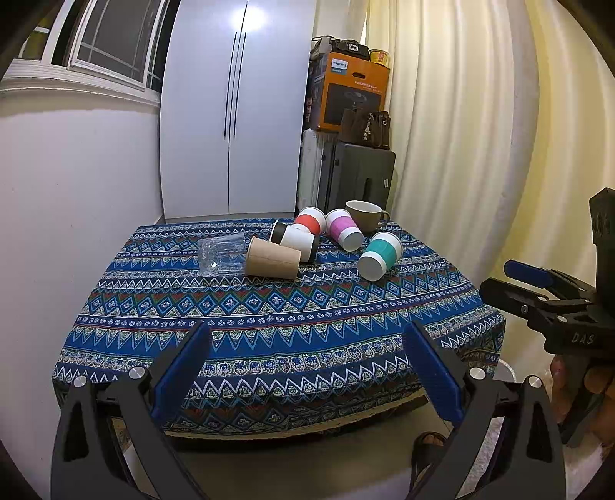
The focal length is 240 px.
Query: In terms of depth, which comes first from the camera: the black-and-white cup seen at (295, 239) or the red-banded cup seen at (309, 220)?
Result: black-and-white cup
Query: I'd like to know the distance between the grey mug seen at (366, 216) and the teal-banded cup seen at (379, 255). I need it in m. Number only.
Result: 0.200
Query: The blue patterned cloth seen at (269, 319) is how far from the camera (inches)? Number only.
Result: 12.8
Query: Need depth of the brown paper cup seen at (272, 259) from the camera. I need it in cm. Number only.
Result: 38.5
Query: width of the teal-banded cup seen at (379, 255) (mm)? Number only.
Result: 61
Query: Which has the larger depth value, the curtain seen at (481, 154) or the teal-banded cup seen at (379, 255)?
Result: curtain
